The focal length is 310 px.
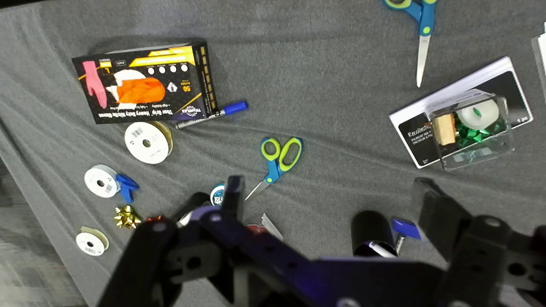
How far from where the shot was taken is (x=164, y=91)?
0.57 metres

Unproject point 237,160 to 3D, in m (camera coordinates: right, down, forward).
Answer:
(-0.077, 0.012, 0.682)

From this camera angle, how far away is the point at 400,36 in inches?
20.37

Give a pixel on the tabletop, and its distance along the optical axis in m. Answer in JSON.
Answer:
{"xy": [307, 93], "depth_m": 0.587}

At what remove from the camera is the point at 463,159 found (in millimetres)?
585

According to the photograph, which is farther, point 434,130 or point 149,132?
point 149,132

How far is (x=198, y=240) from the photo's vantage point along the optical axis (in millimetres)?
111

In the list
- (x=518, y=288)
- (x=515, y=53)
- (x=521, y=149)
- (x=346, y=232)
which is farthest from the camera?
(x=346, y=232)

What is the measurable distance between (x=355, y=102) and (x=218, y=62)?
0.27m

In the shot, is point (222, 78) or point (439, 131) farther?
point (222, 78)

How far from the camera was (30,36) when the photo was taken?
0.62 m

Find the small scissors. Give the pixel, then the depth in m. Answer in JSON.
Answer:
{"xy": [273, 171], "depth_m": 0.667}

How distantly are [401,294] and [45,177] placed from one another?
0.94 m

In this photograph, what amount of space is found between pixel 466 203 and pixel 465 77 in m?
0.27

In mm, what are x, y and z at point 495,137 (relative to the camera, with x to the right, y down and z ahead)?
(382, -31, 540)

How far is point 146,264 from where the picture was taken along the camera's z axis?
0.09 metres

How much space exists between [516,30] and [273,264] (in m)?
0.59

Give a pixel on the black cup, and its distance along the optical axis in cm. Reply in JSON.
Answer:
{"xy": [370, 227], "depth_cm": 62.6}

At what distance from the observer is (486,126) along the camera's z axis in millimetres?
494

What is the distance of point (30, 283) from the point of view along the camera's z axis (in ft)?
6.08
